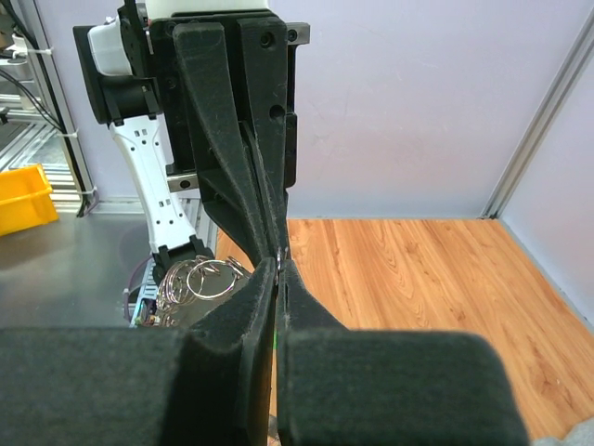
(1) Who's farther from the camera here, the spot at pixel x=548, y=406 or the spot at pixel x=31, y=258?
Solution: the spot at pixel x=31, y=258
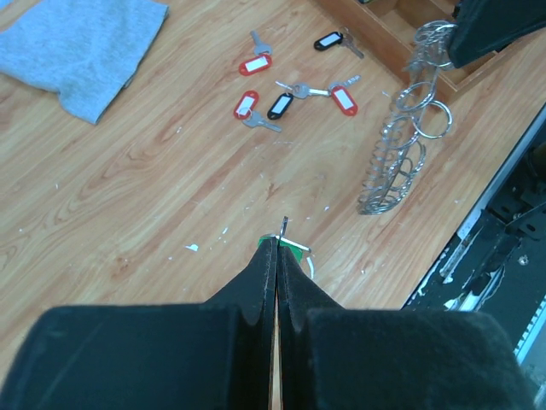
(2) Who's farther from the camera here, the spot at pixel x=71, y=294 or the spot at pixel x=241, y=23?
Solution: the spot at pixel x=241, y=23
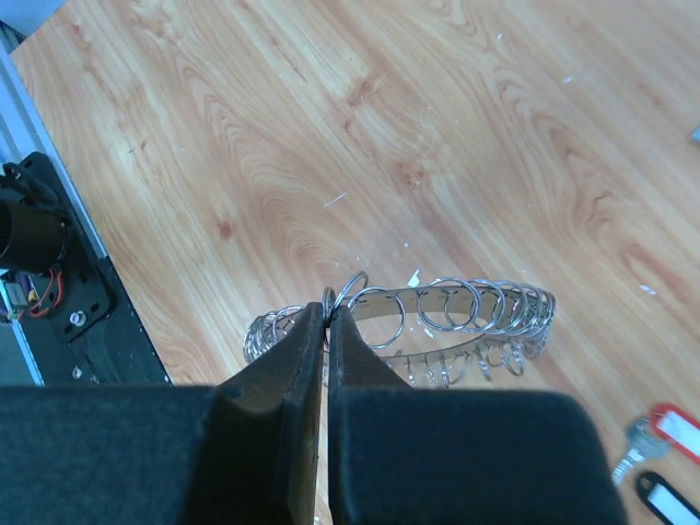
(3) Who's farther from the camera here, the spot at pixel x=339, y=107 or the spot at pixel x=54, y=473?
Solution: the spot at pixel x=339, y=107
